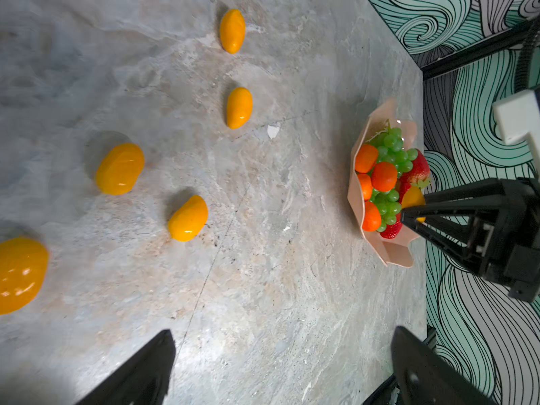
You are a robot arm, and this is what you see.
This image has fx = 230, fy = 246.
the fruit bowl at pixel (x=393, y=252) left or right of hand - Right.
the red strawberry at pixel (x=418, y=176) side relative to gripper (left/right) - Right.
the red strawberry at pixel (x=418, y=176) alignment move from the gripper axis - 0.222 m right / 0.039 m down.
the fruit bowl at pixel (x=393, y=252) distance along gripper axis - 0.223 m.
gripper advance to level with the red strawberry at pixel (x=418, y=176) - 0.293 m.
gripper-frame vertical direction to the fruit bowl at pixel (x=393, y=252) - Down.
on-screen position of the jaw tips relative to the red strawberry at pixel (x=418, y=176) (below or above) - Below.
